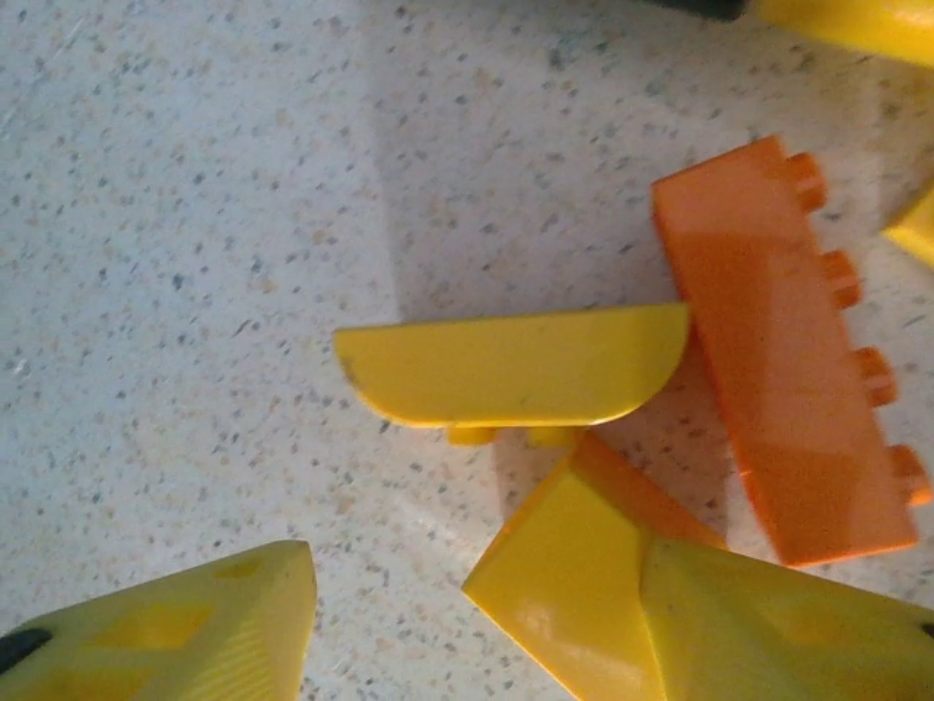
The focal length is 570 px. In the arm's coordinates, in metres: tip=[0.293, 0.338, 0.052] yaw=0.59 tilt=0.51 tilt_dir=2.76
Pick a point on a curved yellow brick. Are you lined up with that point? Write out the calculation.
Curved yellow brick: at (510, 364)
Going straight down, the gripper lands at: (484, 559)
Gap right in the image ~ 0.004 m
Gap up in the image ~ 0.033 m
Image right, in the arm's axes = (cos(yaw), sin(yaw)) = (cos(0.59), sin(0.59)) = (0.831, 0.556)
Image up, in the arm's axes = (-sin(yaw), cos(yaw)) = (-0.556, 0.831)
Move = gap right * image right + gap up * image up = 0.004 * (0.831, 0.556) + 0.033 * (-0.556, 0.831) = (-0.015, 0.030) m
Goal = tip + move = (0.293, 0.338) + (-0.015, 0.030) = (0.278, 0.368) m
Length of the move = sqrt((-0.015)**2 + 0.030**2) = 0.034 m
Lined up (within 0.02 m)? 0.034 >= 0.02, so no
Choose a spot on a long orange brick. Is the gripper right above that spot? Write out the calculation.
Long orange brick: at (781, 395)
Going straight down, the gripper lands at: (484, 559)
Gap right in the image ~ 0.046 m
Gap up in the image ~ 0.029 m
Image right, in the arm's axes = (cos(yaw), sin(yaw)) = (cos(0.59), sin(0.59)) = (0.831, 0.556)
Image up, in the arm's axes = (-sin(yaw), cos(yaw)) = (-0.556, 0.831)
Move = gap right * image right + gap up * image up = 0.046 * (0.831, 0.556) + 0.029 * (-0.556, 0.831) = (0.022, 0.050) m
Goal = tip + move = (0.293, 0.338) + (0.022, 0.050) = (0.315, 0.388) m
Length of the move = sqrt(0.022**2 + 0.050**2) = 0.055 m
Lined up (within 0.02 m)? 0.055 >= 0.02, so no
